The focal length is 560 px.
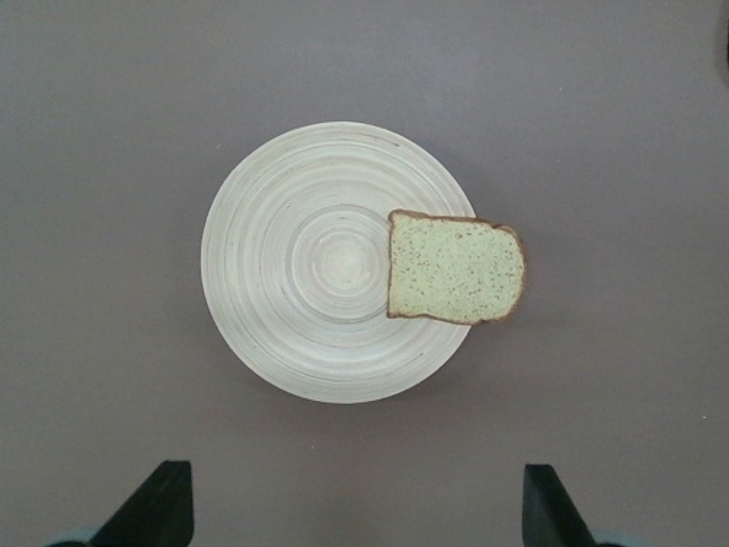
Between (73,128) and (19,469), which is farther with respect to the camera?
(19,469)

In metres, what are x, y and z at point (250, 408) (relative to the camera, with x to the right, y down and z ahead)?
(-0.133, 0.159, 0.670)

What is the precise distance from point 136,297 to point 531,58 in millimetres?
509

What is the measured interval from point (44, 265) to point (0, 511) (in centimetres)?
31.7

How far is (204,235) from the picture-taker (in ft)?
1.947

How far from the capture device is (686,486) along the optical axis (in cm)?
64.9

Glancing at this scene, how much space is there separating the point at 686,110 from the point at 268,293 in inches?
19.33

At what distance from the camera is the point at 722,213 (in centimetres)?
58.8

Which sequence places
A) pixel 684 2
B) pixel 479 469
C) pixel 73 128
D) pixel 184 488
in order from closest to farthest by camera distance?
pixel 184 488, pixel 684 2, pixel 73 128, pixel 479 469

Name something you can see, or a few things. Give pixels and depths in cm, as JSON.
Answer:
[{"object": "bread", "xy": [453, 271], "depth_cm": 57.0}, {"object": "pale wooden plate", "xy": [291, 271], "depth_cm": 62.4}]

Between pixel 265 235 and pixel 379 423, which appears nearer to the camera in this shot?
pixel 265 235

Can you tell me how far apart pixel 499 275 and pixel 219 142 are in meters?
0.332

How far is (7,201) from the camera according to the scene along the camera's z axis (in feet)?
2.100

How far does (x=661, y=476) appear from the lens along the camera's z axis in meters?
0.649

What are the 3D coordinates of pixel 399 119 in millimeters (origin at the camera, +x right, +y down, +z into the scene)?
(38, -165, 597)

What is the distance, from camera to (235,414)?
67.2 cm

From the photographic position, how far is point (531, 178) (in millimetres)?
598

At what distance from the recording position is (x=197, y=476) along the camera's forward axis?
0.688 m
